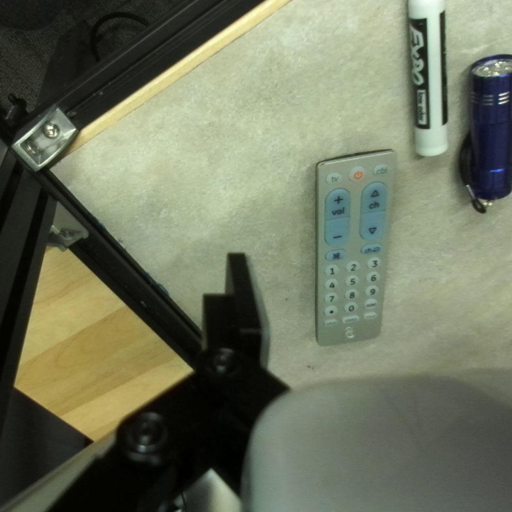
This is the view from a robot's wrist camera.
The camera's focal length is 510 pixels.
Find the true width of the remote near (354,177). 5 centimetres
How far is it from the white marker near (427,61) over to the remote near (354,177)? 7 centimetres
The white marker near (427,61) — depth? 27 centimetres
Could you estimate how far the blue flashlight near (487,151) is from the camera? 31 centimetres
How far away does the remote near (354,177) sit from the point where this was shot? 31 centimetres
